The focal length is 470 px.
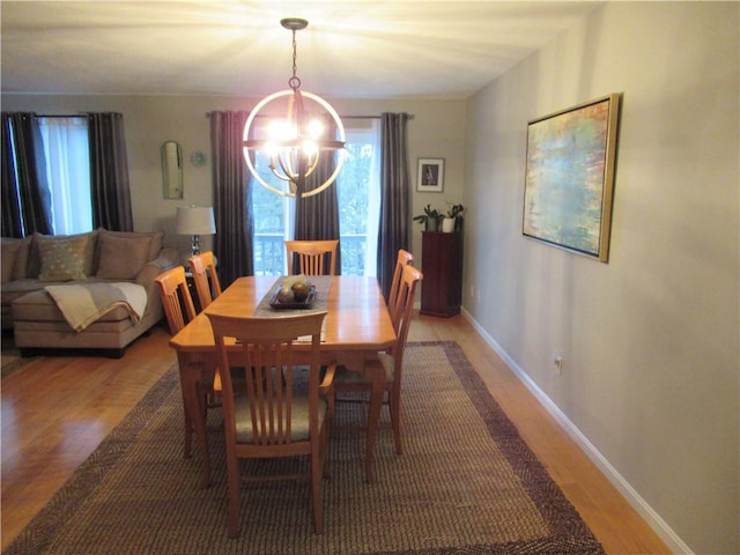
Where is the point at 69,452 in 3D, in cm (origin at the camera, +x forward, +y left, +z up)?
(261, 166, -97)

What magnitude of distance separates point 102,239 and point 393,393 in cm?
378

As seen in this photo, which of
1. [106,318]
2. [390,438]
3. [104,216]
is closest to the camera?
[390,438]

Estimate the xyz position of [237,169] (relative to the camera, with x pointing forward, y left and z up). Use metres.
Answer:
(5.00, 1.40, 1.14)

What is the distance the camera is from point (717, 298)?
1.66 meters

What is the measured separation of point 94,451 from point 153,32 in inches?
96.9

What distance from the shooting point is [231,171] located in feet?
16.4

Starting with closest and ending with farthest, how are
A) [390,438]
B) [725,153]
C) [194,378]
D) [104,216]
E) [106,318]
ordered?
[725,153], [194,378], [390,438], [106,318], [104,216]

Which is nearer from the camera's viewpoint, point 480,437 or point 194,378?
point 194,378

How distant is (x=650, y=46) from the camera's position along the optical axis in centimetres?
204

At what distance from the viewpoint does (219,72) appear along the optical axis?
3.89m

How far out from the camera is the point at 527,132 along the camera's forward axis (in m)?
3.38

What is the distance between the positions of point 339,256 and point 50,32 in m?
3.11

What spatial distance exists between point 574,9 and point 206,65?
2632 mm

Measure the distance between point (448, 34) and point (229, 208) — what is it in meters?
3.06

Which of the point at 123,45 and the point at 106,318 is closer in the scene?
the point at 123,45

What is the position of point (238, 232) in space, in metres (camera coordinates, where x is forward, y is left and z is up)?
(5.11, 1.42, 0.48)

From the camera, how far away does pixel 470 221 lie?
5035mm

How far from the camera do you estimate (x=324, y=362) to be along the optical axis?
215cm

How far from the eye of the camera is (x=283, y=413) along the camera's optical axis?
2057 mm

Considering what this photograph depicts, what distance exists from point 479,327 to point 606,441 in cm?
228

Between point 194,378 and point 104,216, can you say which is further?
point 104,216

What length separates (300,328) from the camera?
173 centimetres
